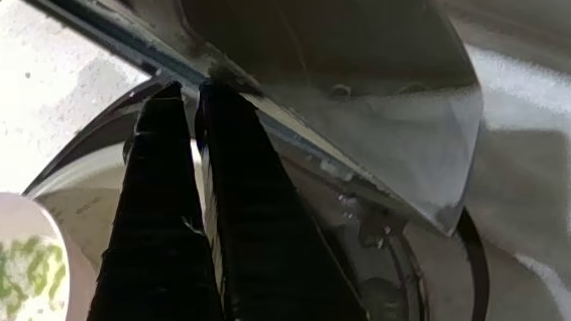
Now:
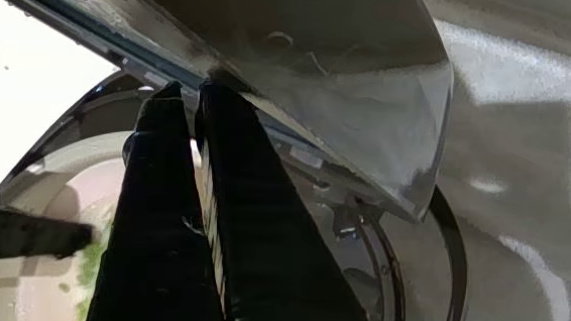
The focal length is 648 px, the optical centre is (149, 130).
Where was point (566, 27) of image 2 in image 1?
out of view
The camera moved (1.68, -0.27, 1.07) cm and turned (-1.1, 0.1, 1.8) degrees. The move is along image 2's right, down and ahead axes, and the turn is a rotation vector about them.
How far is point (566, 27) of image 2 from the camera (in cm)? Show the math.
Match in image 1: out of view, so can't triangulate
Depth: about 42.3 cm
